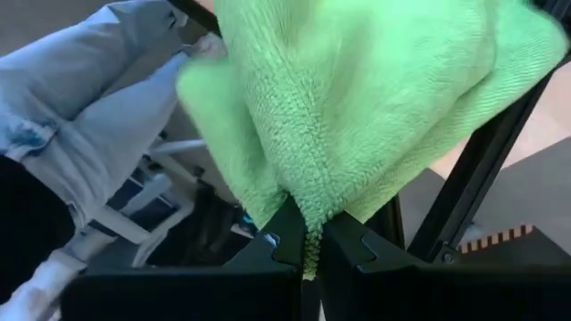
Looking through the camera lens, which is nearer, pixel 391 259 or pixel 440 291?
pixel 440 291

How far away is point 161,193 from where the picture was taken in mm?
1256

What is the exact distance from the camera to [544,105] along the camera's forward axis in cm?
31.7

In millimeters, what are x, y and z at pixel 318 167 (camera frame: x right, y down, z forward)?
(12, 3, 99)

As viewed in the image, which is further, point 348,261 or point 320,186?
point 320,186

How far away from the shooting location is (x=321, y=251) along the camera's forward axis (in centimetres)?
8.5

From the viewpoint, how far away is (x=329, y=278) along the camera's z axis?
0.08 metres

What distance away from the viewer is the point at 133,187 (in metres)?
1.17

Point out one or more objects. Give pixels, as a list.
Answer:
- lime green microfiber towel (357, 99)

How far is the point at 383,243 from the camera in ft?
0.22

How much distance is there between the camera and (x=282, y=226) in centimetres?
7.6

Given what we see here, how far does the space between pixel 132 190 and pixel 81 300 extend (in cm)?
126.9

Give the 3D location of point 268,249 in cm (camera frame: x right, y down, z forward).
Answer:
(-0.3, 2.0, 6.4)

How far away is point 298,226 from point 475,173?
18.2 cm

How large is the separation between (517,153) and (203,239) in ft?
5.86

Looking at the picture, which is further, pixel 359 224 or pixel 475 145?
pixel 475 145

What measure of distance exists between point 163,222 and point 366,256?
4.295 ft

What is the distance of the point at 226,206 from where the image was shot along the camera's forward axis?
2.03 m
